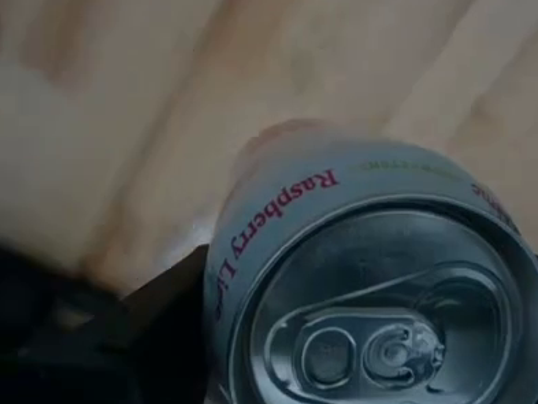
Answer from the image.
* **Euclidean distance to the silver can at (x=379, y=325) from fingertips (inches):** 1.5
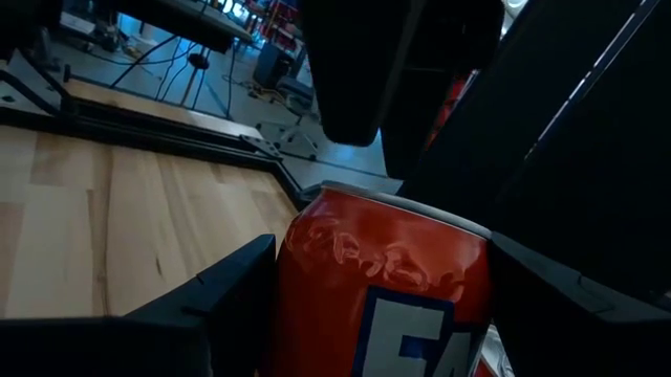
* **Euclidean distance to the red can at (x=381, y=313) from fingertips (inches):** 1.3
